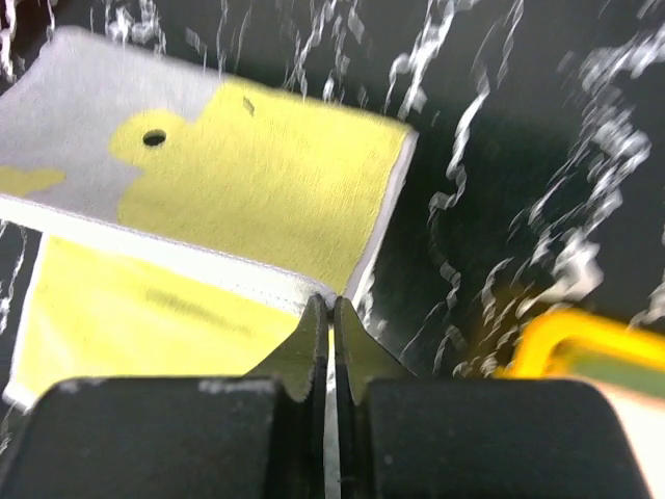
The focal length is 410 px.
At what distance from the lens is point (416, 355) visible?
268mm

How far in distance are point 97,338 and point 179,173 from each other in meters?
0.16

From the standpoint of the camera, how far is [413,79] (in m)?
0.26

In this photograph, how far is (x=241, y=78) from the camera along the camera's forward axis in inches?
10.99

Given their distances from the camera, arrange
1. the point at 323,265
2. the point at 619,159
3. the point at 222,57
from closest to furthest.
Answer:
the point at 323,265 → the point at 619,159 → the point at 222,57

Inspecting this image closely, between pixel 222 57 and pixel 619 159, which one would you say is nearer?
pixel 619 159

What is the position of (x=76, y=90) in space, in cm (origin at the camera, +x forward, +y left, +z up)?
(25.7, 16.6, 10.4)

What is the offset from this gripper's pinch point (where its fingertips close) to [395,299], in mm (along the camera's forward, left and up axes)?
(120, -40, -11)

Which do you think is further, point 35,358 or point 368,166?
point 35,358

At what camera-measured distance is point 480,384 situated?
3.4 cm

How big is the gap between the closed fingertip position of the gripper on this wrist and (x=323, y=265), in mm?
55

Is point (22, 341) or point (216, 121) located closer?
point (216, 121)

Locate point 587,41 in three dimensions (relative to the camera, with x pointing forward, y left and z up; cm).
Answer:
(24.0, -15.0, 12.7)

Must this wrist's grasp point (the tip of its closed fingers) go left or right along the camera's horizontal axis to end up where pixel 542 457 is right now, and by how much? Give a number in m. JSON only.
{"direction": "right", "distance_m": 0.017}

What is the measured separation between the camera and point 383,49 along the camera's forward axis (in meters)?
0.26

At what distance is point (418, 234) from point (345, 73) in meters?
0.12

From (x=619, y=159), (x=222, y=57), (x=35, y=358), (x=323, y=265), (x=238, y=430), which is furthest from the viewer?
(x=35, y=358)

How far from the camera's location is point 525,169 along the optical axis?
0.25m

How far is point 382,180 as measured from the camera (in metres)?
0.24

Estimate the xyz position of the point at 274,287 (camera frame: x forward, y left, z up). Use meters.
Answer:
(0.153, 0.023, -0.013)

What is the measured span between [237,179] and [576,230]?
8.11 inches

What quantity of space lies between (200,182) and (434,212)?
145 mm

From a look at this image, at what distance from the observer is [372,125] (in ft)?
0.86

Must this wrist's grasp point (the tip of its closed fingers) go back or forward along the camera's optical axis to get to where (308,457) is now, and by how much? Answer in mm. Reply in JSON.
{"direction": "back", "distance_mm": 90}

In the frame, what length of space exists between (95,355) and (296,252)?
205 mm

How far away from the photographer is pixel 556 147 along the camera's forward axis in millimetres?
246

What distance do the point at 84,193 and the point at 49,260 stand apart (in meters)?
0.14
